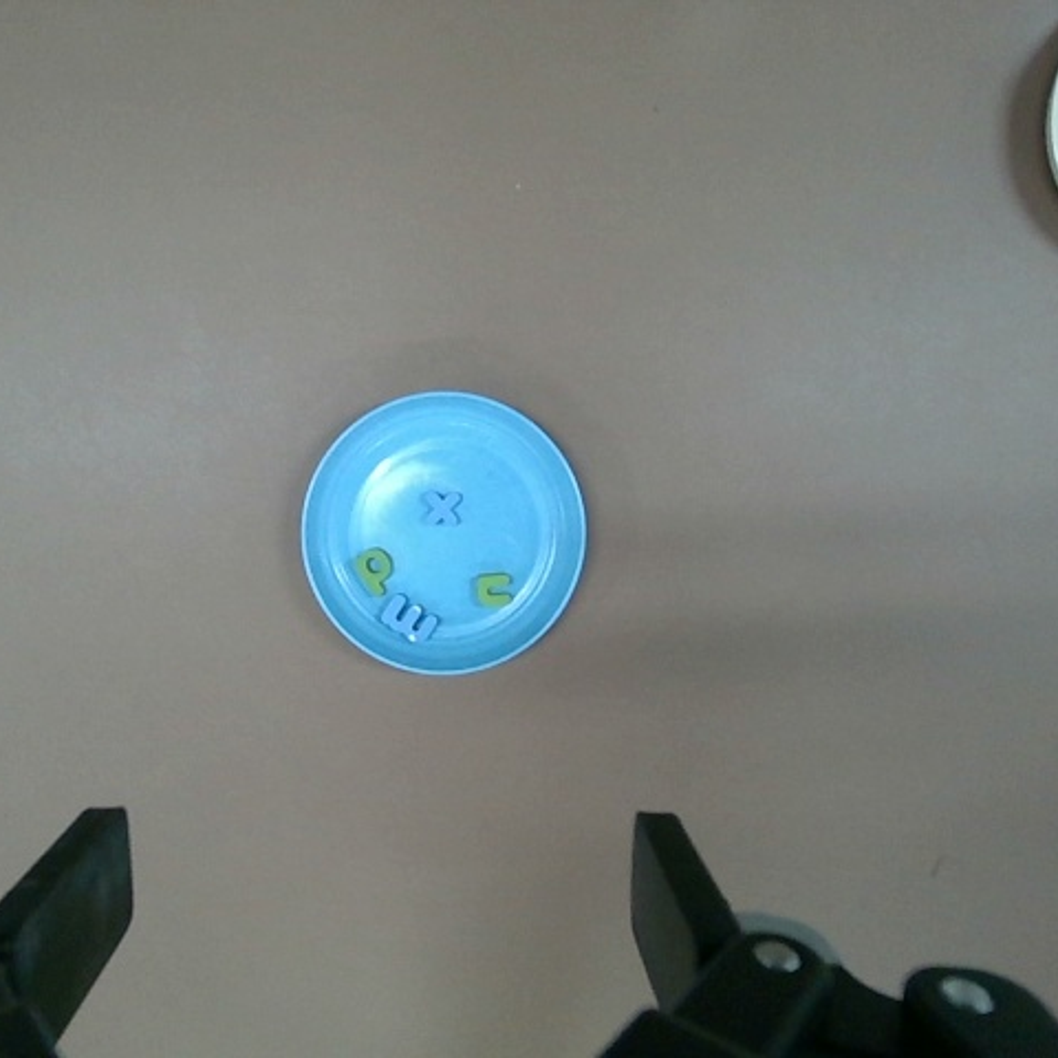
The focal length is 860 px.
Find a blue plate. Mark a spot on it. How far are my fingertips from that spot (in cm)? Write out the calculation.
Where the fingertips would meet: pixel (381, 861), depth ≈ 16.4 cm
Blue plate: pixel (444, 505), depth ≈ 61.9 cm
Forward = object depth - fingertip depth = 61.9 - 16.4 = 45.5 cm
Right of the fingertips ≈ 1.7 cm
Down from the fingertips ≈ -8.6 cm
Distance = √(forward² + right² + down²) = √(45.5² + 1.7² + (-8.6)²) = 46.3 cm
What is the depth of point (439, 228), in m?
0.607
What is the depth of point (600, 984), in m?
0.657
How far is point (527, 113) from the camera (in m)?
0.601
